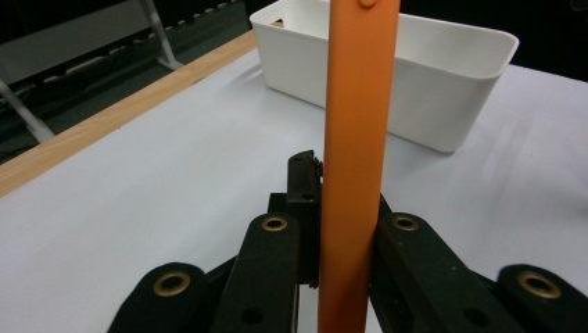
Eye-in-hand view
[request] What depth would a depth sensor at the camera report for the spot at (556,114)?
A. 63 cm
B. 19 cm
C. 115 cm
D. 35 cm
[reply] D.
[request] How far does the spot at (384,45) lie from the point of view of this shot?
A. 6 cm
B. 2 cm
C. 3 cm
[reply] A.
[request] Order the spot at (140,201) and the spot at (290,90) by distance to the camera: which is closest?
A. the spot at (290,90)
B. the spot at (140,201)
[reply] B.
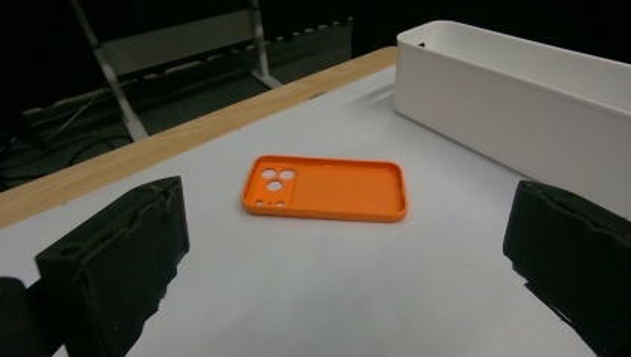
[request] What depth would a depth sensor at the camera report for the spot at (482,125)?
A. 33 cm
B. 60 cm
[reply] A.
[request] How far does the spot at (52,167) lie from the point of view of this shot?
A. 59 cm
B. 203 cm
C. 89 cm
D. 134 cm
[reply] D.
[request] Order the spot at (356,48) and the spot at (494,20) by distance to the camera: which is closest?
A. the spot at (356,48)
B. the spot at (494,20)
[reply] B.
